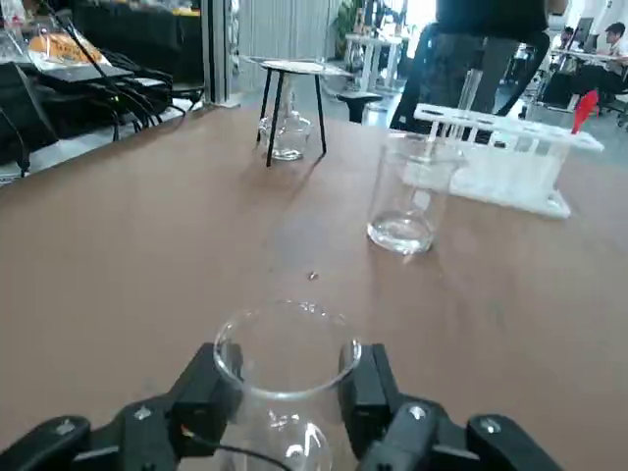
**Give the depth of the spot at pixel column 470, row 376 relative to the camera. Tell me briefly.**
It's about 9.9in away.

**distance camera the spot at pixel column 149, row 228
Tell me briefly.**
About 14.5in from the camera.

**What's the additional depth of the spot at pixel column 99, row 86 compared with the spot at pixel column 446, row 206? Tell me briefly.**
I'd say 4.9in.

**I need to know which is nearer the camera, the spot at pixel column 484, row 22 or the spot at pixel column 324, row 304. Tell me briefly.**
The spot at pixel column 324, row 304.

